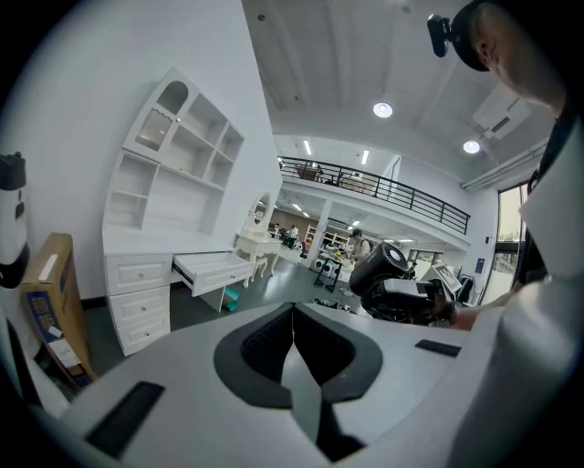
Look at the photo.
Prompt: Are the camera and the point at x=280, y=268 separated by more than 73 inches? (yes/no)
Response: yes

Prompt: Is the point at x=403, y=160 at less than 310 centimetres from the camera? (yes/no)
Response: no

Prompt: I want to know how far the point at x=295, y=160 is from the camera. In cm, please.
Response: roughly 495 centimetres

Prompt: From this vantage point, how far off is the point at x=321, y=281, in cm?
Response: roughly 334 centimetres

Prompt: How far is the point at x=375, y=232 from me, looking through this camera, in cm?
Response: roughly 612 centimetres

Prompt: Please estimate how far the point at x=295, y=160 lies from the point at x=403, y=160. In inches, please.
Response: roughly 164 inches

